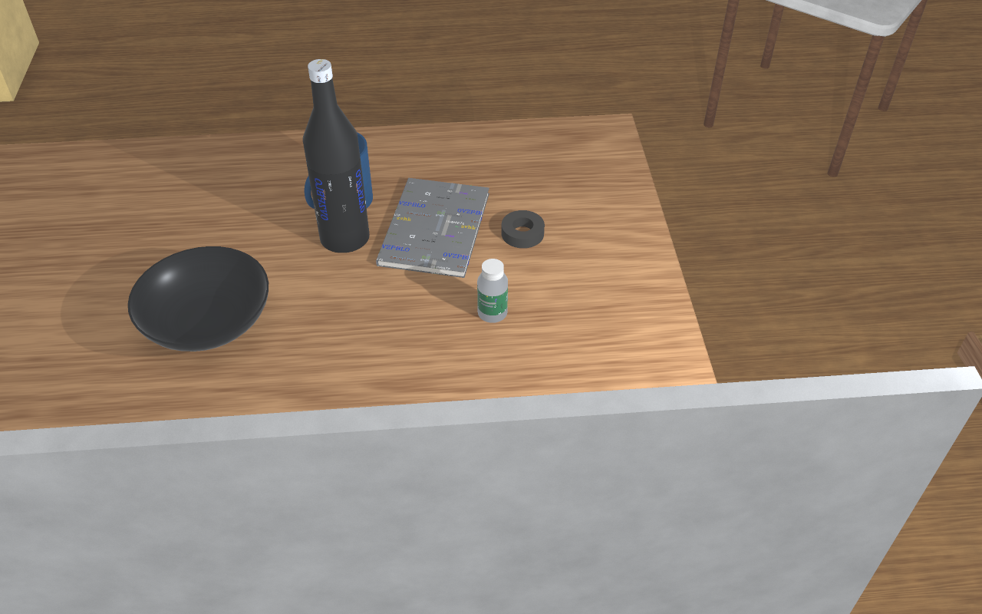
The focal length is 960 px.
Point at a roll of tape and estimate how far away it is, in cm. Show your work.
Position in the image: (521, 236)
Endpoints: (501, 229), (544, 229)
Apparent size = 544 - 501 = 43 px
Real size ≈ 6.5 cm
Distance from the camera = focal length × real size / apparent size = 960 × 6.5 / 43 = 145.1 cm
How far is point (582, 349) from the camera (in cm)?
131.1
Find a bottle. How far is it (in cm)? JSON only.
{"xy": [492, 292], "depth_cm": 129.9}
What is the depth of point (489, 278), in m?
1.291
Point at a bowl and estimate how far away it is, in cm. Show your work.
Position in the image: (199, 298)
Endpoints: (129, 298), (266, 298)
Apparent size = 266 - 129 = 137 px
Real size ≈ 18.5 cm
Distance from the camera = focal length × real size / apparent size = 960 × 18.5 / 137 = 129.6 cm
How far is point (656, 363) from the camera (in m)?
1.294
